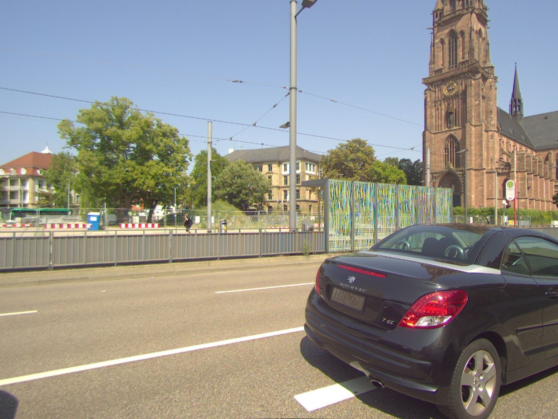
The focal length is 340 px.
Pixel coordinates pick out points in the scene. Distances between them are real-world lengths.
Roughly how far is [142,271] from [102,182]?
52.3m

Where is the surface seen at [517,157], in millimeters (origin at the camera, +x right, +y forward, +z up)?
(52792, 73603, 11111)

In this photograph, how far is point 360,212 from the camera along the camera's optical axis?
13514 mm

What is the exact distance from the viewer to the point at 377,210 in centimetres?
1390

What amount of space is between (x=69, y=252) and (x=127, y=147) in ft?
188

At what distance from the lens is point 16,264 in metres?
8.48

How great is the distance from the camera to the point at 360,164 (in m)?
75.0

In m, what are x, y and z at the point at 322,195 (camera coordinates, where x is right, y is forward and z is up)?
(1.63, 12.70, 0.50)

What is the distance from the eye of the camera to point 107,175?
55270 millimetres

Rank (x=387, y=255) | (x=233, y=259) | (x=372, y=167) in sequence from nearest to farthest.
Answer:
(x=387, y=255) → (x=233, y=259) → (x=372, y=167)

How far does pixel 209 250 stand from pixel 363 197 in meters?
6.27

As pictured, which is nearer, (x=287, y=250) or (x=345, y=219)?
(x=287, y=250)

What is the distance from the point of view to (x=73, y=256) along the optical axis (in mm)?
9006

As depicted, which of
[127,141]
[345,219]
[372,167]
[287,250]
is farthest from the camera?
[372,167]

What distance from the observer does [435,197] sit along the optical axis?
15691 millimetres

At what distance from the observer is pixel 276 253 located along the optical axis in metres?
11.7

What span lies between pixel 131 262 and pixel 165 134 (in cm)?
6022

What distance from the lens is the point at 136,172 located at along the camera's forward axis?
55.6 meters

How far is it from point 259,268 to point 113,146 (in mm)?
57489

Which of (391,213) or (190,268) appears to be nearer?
(190,268)

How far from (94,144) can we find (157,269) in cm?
5689

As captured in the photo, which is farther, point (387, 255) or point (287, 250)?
point (287, 250)

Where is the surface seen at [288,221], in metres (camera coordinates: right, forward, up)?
(0.33, 12.13, -0.40)
